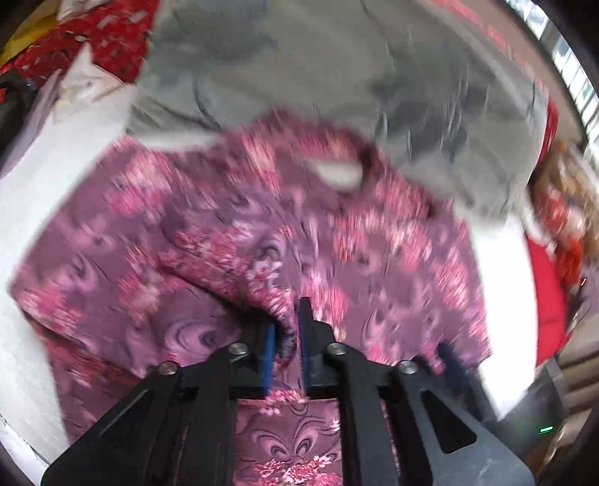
In terms of distance to the camera, between the spot at (x=137, y=276) and the spot at (x=485, y=223) the larger belongs to the spot at (x=485, y=223).
The straight-line distance between the spot at (x=149, y=251) and the spot at (x=485, y=223) is 38.6 centimetres.
In this image, the depth of the spot at (x=185, y=268) is roughly 11.7 centimetres.
In this photo, of the spot at (x=267, y=408) and the spot at (x=303, y=100), the more distant one is the spot at (x=303, y=100).
The picture puts the spot at (x=149, y=251) at a depth of 12.0 centimetres.
In camera coordinates, the spot at (x=142, y=207) has a depth of 13.4 centimetres.
